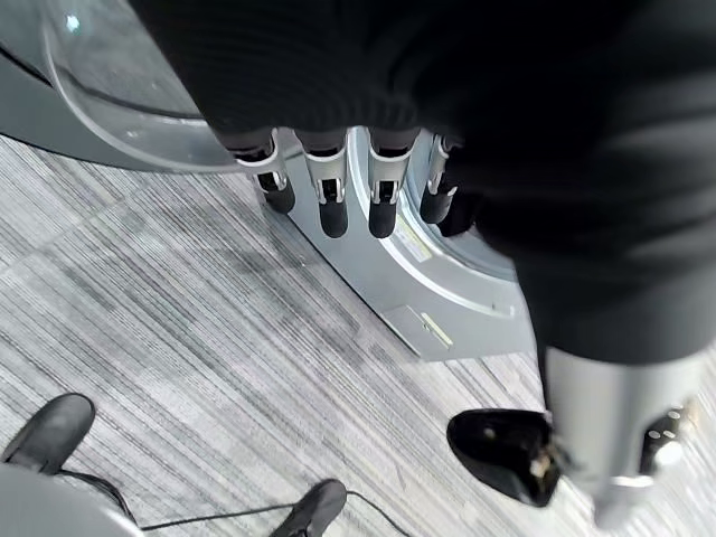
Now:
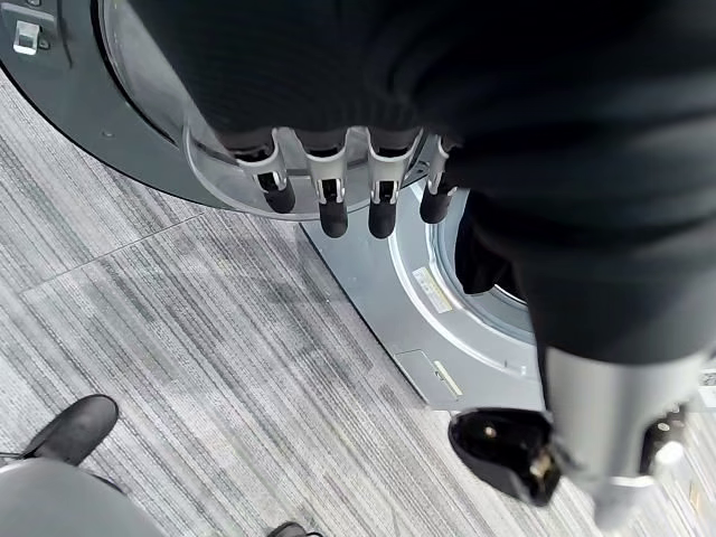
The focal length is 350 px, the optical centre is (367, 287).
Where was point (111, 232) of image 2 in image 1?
[48, 217]
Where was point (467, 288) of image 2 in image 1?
[445, 231]
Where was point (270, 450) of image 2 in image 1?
[263, 424]
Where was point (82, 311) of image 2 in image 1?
[33, 308]
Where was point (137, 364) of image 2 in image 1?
[104, 356]
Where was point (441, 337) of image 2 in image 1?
[425, 288]
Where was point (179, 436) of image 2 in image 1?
[164, 424]
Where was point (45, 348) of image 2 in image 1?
[1, 353]
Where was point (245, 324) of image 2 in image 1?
[217, 301]
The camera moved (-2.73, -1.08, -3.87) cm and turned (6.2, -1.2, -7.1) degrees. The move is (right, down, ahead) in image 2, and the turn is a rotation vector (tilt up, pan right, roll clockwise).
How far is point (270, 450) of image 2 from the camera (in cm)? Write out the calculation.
In image 1: (263, 424)
Lens distortion: small
With the camera's turn undone = (263, 424) rotated by (-6.2, 1.2, 7.1) degrees = (247, 454)
Parallax in x = 247 − 270 = -23 px
Pixels from centre = 247 − 367 = -120 px
Depth = (focal length × move right − pixels from centre × move ahead) / parallax = (350 × (-2.73) − (-120) × (-3.87)) / (-23) = (-955.5 − 464.4) / (-23) = -1419.9 / (-23) = 61.7 cm
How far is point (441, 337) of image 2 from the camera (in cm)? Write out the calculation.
In image 1: (425, 288)
Lens distortion: small
With the camera's turn undone = (425, 288) rotated by (-6.2, 1.2, 7.1) degrees = (430, 334)
Parallax in x = 430 − 441 = -11 px
Pixels from centre = 430 − 367 = 63 px
Depth = (focal length × move right − pixels from centre × move ahead) / parallax = (350 × (-2.73) − 63 × (-3.87)) / (-11) = (-955.5 − (-243.81)) / (-11) = -711.69 / (-11) = 64.7 cm
